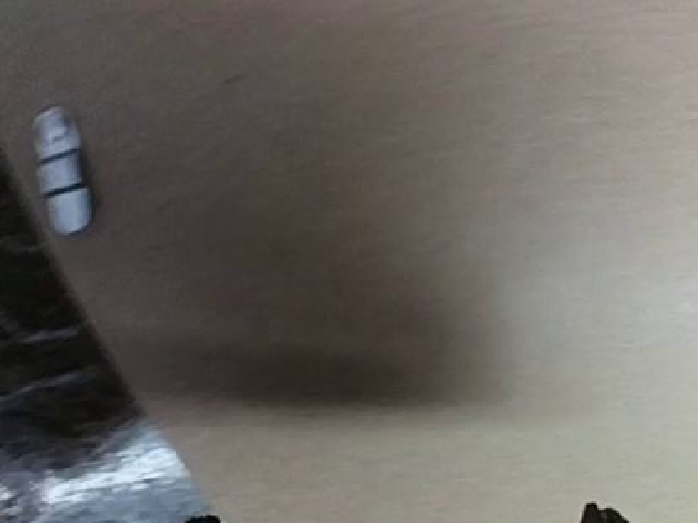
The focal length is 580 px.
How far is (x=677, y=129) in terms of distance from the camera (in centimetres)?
11.3

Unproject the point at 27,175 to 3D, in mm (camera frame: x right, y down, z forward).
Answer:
(-66, -17, 105)

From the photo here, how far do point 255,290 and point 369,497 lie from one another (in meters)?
0.060

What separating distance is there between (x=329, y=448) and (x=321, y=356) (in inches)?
0.96

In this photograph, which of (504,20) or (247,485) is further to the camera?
(247,485)

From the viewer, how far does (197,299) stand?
0.119m

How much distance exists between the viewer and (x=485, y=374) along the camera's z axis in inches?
5.01

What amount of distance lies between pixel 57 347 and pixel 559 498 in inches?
5.11

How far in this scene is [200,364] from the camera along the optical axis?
0.123 m

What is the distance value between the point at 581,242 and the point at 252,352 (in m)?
0.076

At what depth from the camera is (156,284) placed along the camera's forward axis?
0.117 m

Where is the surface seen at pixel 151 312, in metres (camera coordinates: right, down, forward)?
(-0.042, 0.011, 0.119)

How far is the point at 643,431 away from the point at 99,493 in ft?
0.453

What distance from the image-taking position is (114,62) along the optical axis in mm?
104

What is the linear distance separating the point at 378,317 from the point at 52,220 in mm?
72

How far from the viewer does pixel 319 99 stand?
0.109 m

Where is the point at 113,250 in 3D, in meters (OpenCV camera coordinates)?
(-0.049, -0.002, 0.114)

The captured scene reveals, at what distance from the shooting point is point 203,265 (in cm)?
11.7

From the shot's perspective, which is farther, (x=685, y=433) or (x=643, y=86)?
(x=685, y=433)

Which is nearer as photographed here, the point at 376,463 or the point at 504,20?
the point at 504,20

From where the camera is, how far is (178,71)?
105mm
